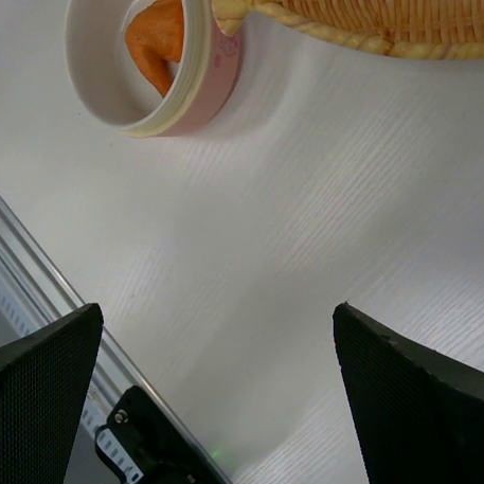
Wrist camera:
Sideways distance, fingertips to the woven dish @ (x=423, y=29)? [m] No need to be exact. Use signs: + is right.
0.10
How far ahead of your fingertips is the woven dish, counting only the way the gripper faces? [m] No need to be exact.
0.13
